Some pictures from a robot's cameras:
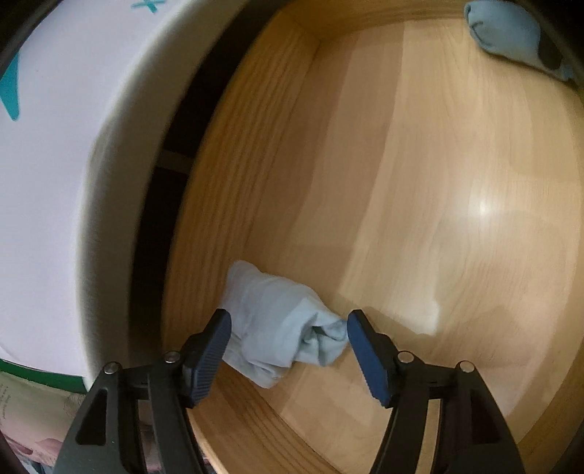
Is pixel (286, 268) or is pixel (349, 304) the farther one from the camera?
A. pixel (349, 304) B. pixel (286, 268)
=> B.
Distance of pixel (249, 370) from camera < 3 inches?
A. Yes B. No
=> B.
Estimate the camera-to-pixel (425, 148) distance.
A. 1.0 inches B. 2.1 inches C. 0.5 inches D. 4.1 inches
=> D.
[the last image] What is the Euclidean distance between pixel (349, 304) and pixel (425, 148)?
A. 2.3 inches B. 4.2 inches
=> B.
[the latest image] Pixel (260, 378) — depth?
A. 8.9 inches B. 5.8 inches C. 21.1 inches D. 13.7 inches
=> B.
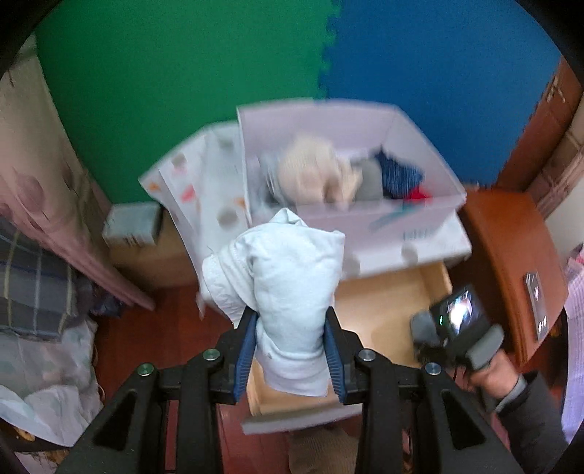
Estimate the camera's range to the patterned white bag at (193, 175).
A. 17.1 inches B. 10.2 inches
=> A.
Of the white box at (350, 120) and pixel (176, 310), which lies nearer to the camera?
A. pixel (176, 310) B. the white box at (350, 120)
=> B.
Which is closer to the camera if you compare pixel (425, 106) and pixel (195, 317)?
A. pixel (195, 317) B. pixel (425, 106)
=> B.
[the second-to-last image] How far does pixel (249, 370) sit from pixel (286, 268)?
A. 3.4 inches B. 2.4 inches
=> A.
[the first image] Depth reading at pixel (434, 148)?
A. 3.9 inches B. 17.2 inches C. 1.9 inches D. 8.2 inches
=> A.
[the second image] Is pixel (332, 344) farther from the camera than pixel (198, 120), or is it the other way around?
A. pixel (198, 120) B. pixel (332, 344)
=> A.
